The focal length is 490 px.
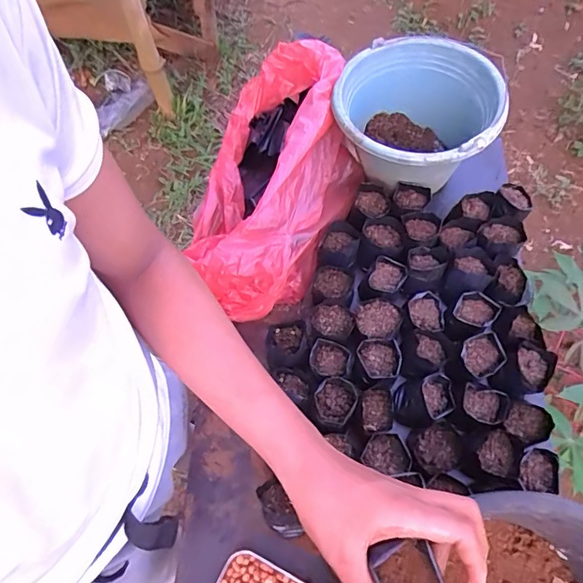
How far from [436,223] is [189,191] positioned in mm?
1171

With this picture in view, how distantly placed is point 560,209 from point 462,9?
1017 mm

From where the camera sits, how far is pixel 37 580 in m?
0.355

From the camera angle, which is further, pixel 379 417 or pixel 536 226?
pixel 536 226

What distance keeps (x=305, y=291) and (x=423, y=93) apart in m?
0.410

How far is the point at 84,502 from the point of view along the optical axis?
0.341 metres

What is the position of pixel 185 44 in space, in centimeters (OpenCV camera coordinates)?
(-43.1, -100.9, 198.0)

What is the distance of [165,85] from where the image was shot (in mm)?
1802

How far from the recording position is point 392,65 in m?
0.824

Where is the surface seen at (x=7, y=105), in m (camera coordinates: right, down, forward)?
(-0.136, -0.089, 0.233)

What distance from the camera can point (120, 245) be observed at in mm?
387

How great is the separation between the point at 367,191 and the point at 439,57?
247 millimetres

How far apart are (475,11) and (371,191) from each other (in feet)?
5.935

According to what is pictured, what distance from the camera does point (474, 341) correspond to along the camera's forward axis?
0.668 meters

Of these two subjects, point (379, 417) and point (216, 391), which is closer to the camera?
point (216, 391)

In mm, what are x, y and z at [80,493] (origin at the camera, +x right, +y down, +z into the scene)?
(-144, 138, 332)

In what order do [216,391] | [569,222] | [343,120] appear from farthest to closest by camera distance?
[569,222] → [343,120] → [216,391]

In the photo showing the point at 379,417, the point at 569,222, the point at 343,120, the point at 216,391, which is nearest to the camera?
the point at 216,391

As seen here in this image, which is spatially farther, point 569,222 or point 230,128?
point 569,222

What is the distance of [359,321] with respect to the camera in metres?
0.698

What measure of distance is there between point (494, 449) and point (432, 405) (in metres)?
0.091

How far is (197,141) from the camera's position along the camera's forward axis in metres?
1.798

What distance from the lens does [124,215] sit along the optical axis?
0.384 meters
